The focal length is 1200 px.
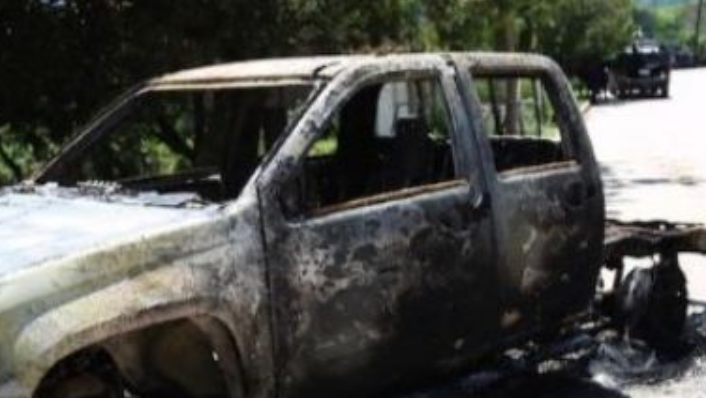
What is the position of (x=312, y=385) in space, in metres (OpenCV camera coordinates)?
(-0.16, 0.76, 4.89)

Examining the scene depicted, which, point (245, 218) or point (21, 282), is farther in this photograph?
point (245, 218)

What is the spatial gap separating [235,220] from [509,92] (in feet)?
24.0

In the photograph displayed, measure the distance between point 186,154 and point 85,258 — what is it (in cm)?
634

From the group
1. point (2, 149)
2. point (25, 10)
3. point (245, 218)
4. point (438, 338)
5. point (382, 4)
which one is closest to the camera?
point (245, 218)

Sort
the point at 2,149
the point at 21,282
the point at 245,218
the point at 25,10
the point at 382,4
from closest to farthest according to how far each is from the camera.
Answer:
1. the point at 21,282
2. the point at 245,218
3. the point at 25,10
4. the point at 2,149
5. the point at 382,4

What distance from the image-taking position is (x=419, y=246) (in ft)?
17.6

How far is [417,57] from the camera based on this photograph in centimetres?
581

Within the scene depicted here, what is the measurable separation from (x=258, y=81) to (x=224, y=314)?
4.52ft

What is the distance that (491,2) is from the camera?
19156 mm

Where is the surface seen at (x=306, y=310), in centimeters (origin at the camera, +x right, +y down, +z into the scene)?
(-18, 45, 482)

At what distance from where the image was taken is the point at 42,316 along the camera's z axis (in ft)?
13.0

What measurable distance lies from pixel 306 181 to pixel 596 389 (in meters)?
2.29

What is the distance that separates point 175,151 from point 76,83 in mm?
1523

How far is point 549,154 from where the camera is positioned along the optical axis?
6795 millimetres

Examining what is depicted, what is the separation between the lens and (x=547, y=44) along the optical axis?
5241cm

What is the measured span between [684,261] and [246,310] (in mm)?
6687

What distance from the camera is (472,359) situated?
5790 mm

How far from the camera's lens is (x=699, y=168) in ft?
60.8

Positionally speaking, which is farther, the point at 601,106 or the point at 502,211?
the point at 601,106

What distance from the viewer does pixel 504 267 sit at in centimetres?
586

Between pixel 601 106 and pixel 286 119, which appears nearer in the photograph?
pixel 286 119

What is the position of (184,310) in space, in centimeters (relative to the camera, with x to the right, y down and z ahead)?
(-62, 41, 438)
